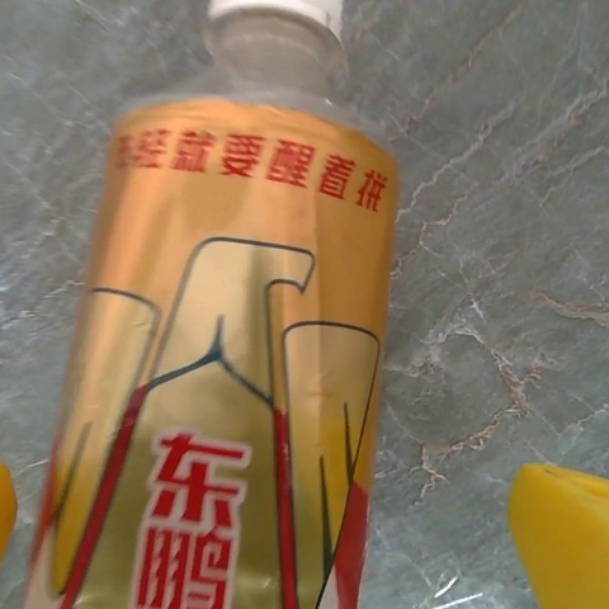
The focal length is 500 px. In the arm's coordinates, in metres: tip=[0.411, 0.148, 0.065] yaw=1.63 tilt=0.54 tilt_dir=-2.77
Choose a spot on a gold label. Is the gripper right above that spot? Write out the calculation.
Gold label: pixel (208, 487)
Where the gripper would land: (262, 486)
Error right in the picture ≈ -0.006 m
Error up in the picture ≈ 0.003 m
Picture right, in the arm's axes = (cos(yaw), sin(yaw)) = (cos(1.63), sin(1.63)) = (-0.059, 0.998)
Picture up, in the arm's axes = (-sin(yaw), cos(yaw)) = (-0.998, -0.059)
Move = error right × picture right + error up × picture up = -0.006 × (-0.059, 0.998) + 0.003 × (-0.998, -0.059) = (-0.003, -0.006) m
Goal = tip + move = (0.411, 0.148) + (-0.003, -0.006) = (0.408, 0.142) m
Length of the move = √((-0.003)² + (-0.006)²) = 0.007 m
Lined up (within 0.02 m)? 0.007 < 0.02, so yes
